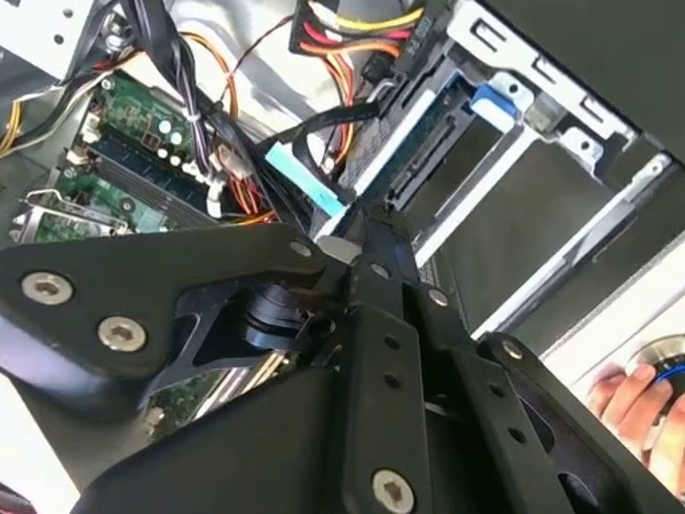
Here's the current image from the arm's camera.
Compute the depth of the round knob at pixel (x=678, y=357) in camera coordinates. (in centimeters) About 42.0 cm.
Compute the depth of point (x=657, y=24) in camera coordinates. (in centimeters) About 16.2 cm.
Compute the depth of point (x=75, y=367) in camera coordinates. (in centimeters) About 6.4 cm.
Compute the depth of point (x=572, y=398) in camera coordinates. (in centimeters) About 10.8 cm.
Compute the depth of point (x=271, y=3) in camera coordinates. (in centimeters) About 32.1 cm.
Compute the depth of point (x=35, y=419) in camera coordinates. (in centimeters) About 6.3 cm.
